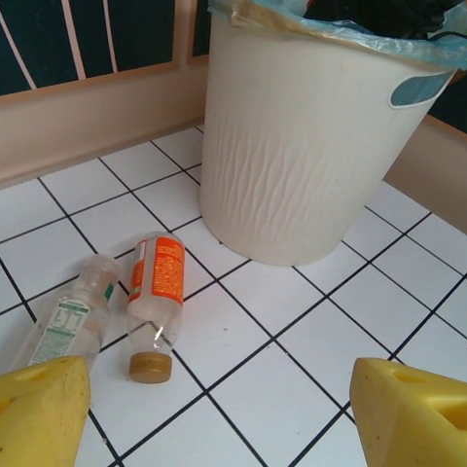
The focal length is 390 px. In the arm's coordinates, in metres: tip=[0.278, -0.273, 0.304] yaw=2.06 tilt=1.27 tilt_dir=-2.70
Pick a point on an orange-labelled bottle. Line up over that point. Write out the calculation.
Orange-labelled bottle: pixel (156, 282)
Where the gripper would land: below the picture
Error right in the picture ≈ -0.031 m
Error up in the picture ≈ 0.207 m
Picture right, in the arm's axes = (cos(yaw), sin(yaw)) = (cos(2.06), sin(2.06)) = (-0.470, 0.883)
Picture up, in the arm's axes = (-sin(yaw), cos(yaw)) = (-0.883, -0.470)
Move = error right · picture right + error up · picture up = -0.031 · (-0.470, 0.883) + 0.207 · (-0.883, -0.470) = (-0.168, -0.125) m
Target = tip + move = (0.278, -0.273) + (-0.168, -0.125) = (0.110, -0.398) m
Length of the move = √((-0.168)² + (-0.125)²) = 0.209 m
Lined up already (within 0.02 m)? 0.209 ≥ 0.02, so no
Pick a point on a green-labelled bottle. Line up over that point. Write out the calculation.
Green-labelled bottle: pixel (65, 321)
Where the gripper would land: below the picture
Error right in the picture ≈ -0.108 m
Error up in the picture ≈ 0.155 m
Picture right, in the arm's axes = (cos(yaw), sin(yaw)) = (cos(2.06), sin(2.06)) = (-0.470, 0.883)
Picture up, in the arm's axes = (-sin(yaw), cos(yaw)) = (-0.883, -0.470)
Move = error right · picture right + error up · picture up = -0.108 · (-0.470, 0.883) + 0.155 · (-0.883, -0.470) = (-0.086, -0.168) m
Target = tip + move = (0.278, -0.273) + (-0.086, -0.168) = (0.192, -0.441) m
Length of the move = √((-0.086)² + (-0.168)²) = 0.189 m
Lined up already (within 0.02 m)? 0.189 ≥ 0.02, so no
